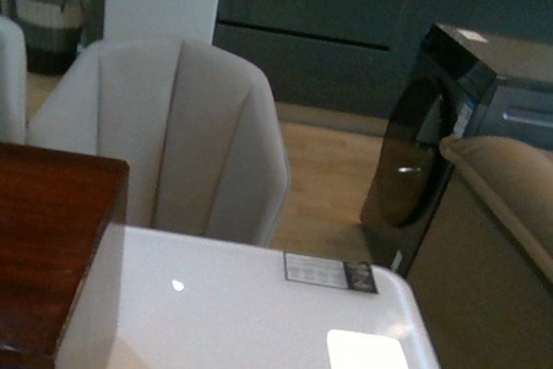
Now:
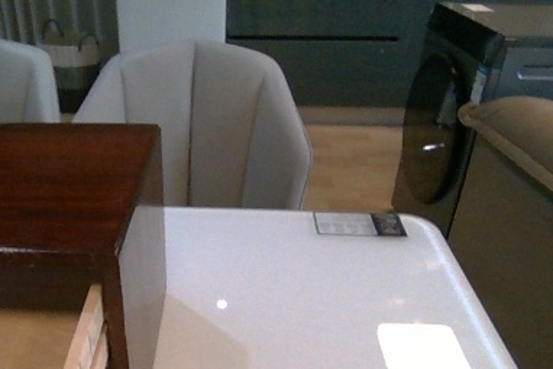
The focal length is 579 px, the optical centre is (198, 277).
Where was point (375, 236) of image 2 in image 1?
[345, 290]
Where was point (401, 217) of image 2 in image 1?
[374, 269]
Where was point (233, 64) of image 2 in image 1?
[220, 72]
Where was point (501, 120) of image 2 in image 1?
[481, 161]
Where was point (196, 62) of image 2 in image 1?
[180, 64]
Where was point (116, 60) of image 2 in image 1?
[95, 47]
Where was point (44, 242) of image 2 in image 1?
out of view
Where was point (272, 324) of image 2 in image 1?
out of view
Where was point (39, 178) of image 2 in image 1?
out of view
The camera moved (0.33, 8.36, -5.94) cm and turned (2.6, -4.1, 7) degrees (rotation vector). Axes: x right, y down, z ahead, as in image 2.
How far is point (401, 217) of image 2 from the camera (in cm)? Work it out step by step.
In image 1: (374, 269)
Lens distortion: small
With the camera's turn undone = (374, 269) rotated by (-2.6, 4.1, -7) degrees = (419, 271)
Shift in y = 271 - 217 = 54 px
Pixels from centre = 271 - 277 = -6 px
Depth = (focal length * move down - pixels from centre * move ahead) / shift = (579 * 8.36 - (-6) * (-5.94)) / 54 = (4840.44 - 35.64) / 54 = 4804.8 / 54 = 89.0 cm
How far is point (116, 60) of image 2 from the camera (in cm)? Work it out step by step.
In image 1: (95, 47)
Lens distortion: small
With the camera's turn undone = (95, 47) rotated by (-2.6, 4.1, -7) degrees = (114, 91)
Shift in y = 91 - 60 = 31 px
Pixels from centre = 91 - 277 = -186 px
Depth = (focal length * move down - pixels from centre * move ahead) / shift = (579 * 8.36 - (-186) * (-5.94)) / 31 = (4840.44 - 1104.84) / 31 = 3735.6 / 31 = 120.5 cm
